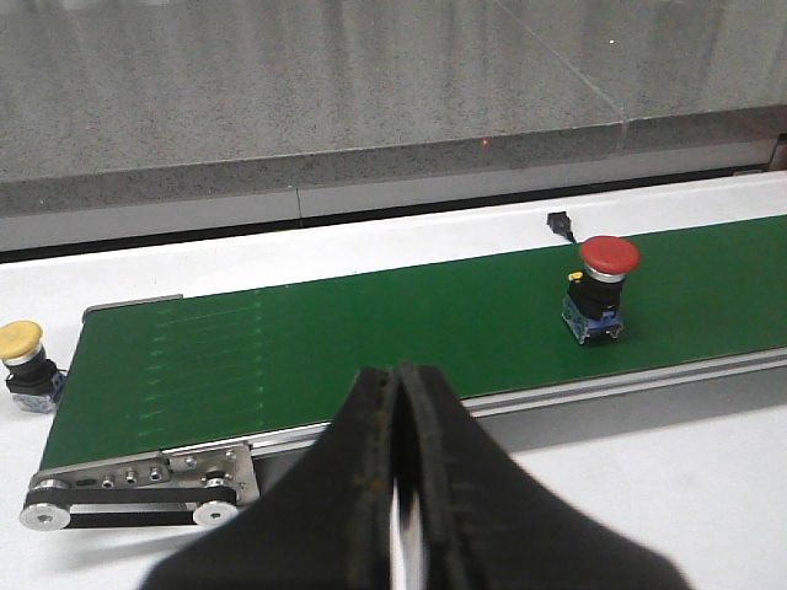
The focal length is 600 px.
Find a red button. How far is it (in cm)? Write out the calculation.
Position in the image: (610, 255)
Opposite edges: (581, 255), (638, 255)
Apparent span = 638 - 581 = 57 px
True span ≈ 3.7 cm
Distance from the camera = focal length * true span / apparent span = 600 * 3.7 / 57 = 38.9 cm
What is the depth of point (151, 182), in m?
0.626
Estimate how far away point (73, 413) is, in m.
0.408
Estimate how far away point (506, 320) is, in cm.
46.3
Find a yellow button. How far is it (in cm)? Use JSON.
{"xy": [20, 337], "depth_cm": 45.8}
